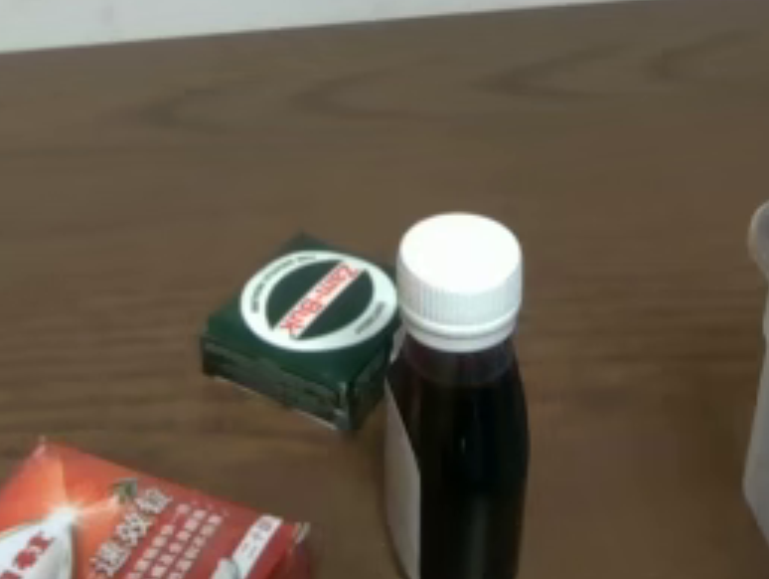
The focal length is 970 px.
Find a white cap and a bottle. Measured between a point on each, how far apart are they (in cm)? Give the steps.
White cap: pixel (457, 264), depth ~ 22.5 cm
Bottle: pixel (457, 410), depth ~ 23.5 cm
Difference in the image plane ~ 3.7 cm
Depth difference = 23.5 - 22.5 = 1.0 cm
Distance = sqrt(difference in the image plane**2 + depth difference**2) = sqrt(3.7**2 + 1.0**2) = 3.8 cm
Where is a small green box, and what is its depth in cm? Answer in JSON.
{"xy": [299, 335], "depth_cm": 33.5}
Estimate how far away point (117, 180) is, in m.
0.473
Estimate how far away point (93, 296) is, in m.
0.396
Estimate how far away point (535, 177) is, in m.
0.465
